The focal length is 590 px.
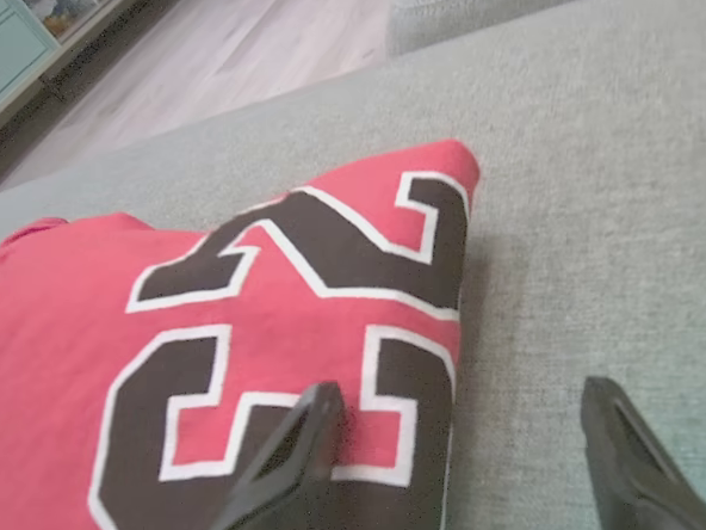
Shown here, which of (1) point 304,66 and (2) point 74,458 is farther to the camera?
(1) point 304,66

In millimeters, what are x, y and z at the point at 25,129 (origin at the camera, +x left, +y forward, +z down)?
(1165, 2412, -474)

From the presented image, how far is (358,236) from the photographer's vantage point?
126 mm

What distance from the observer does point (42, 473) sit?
0.126 metres

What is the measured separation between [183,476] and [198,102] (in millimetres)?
1688

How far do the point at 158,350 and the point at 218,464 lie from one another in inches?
1.21

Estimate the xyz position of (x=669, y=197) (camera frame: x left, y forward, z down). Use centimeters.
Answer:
(-7.7, 13.7, -1.7)

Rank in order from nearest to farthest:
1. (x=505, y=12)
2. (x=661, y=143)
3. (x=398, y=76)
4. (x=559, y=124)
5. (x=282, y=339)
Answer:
(x=282, y=339)
(x=661, y=143)
(x=559, y=124)
(x=398, y=76)
(x=505, y=12)

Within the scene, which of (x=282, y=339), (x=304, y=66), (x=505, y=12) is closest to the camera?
(x=282, y=339)

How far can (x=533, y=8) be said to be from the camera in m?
0.419

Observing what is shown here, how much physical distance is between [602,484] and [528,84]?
6.60 inches

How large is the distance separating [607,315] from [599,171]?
5.2 centimetres

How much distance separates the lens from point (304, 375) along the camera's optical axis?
0.353 ft

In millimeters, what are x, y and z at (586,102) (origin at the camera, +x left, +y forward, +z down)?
(-74, 186, -52)

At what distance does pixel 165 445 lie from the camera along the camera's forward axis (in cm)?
11.2

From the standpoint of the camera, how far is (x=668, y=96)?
6.58 inches

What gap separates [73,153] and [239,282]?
197.7 cm

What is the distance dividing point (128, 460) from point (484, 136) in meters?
0.144

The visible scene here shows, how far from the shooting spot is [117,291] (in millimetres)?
142

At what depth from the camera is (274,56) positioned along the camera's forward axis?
1.652 metres

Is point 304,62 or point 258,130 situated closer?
point 258,130

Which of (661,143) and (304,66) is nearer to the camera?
(661,143)

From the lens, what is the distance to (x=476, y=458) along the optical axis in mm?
114
